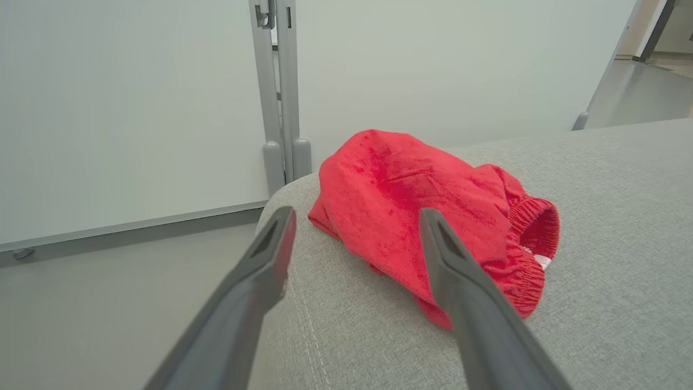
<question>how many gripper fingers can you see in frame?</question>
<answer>two fingers</answer>
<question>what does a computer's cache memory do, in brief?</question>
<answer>keeps frequently used data quick to access</answer>
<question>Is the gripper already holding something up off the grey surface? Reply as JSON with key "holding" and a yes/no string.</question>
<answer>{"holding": "no"}</answer>
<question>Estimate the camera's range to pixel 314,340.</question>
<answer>Roughly 232 mm.</answer>
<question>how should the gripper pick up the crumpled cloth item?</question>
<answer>Pinch a raised fold with the fingertips and lift slowly so it doesn't slip out.</answer>
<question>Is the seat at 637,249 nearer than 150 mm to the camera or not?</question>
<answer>No.</answer>
